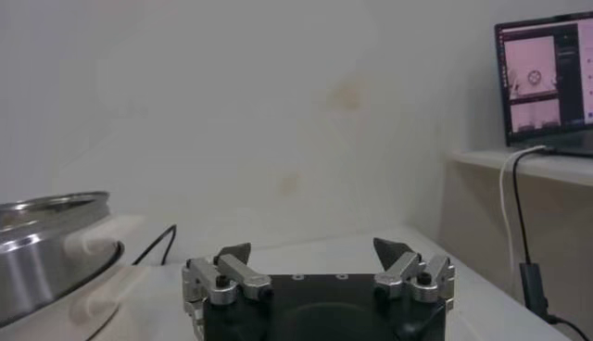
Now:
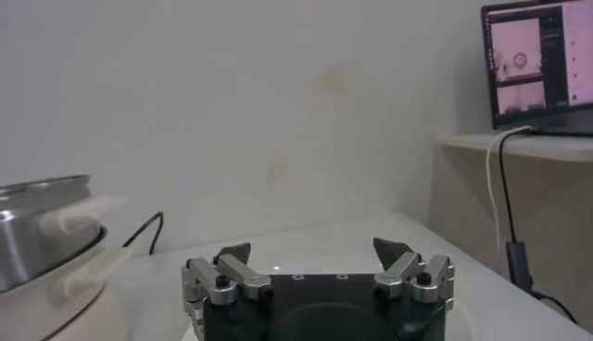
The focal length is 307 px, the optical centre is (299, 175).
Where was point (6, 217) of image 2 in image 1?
[34, 240]
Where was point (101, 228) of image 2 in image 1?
[118, 243]
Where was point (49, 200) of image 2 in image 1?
[73, 221]
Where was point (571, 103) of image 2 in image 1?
[586, 121]
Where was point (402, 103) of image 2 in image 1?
[414, 119]
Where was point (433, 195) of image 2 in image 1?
[444, 210]
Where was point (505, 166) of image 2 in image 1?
[519, 186]
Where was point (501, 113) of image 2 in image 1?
[515, 131]
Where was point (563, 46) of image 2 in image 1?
[579, 64]
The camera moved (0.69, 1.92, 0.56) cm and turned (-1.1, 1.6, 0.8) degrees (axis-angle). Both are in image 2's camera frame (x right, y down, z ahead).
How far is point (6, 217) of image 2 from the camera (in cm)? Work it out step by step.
Match in image 1: (34, 240)
Lens distortion: small
Without the rotation = (34, 240) rotated by (1.1, -1.6, -0.8) degrees = (21, 239)
Disparity in y = 239 - 217 = 22 px
Pixels from centre = 239 - 175 = 64 px
Depth = (focal length * move down - pixels from centre * move ahead) / disparity = (307 * 1.92 - 64 * 0.56) / 22 = (589.44 - 35.84) / 22 = 553.6 / 22 = 25.2 cm
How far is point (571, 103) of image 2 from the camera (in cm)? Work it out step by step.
Match in image 1: (586, 121)
Lens distortion: small
Without the rotation = (586, 121) rotated by (1.1, -1.6, -0.8) degrees = (571, 112)
Disparity in y = 112 - 103 = 9 px, too small to triangulate
Depth ≈ 64.0 cm
